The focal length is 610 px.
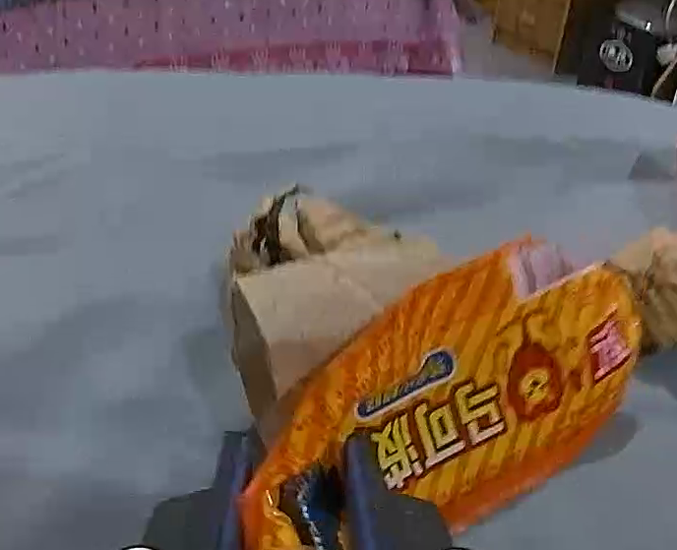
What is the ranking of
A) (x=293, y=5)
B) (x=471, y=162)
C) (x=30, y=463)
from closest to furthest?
(x=30, y=463) → (x=471, y=162) → (x=293, y=5)

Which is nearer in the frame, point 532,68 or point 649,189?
point 649,189

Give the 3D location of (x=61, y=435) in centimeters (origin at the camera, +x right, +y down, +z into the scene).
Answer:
(-7.4, 4.3, 14.7)

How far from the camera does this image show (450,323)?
5.33 inches

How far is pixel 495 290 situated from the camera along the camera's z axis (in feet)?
0.466

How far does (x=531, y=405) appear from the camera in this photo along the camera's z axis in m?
0.143

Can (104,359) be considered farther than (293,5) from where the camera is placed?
No

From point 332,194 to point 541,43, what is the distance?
2.319 m

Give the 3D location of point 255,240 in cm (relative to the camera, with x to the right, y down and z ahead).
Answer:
(-2.4, -1.0, 17.5)

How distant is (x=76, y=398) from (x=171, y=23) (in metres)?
0.928

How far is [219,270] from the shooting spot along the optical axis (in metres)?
0.204

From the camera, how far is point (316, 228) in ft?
0.577

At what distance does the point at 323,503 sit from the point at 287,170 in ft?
0.554

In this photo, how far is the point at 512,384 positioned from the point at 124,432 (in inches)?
3.98

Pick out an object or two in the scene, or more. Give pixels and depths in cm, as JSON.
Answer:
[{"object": "orange wrapper", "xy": [454, 404], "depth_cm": 13.3}]

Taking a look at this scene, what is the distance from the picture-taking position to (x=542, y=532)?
0.142m

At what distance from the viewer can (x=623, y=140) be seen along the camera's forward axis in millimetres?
326

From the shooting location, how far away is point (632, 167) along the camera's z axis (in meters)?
0.309
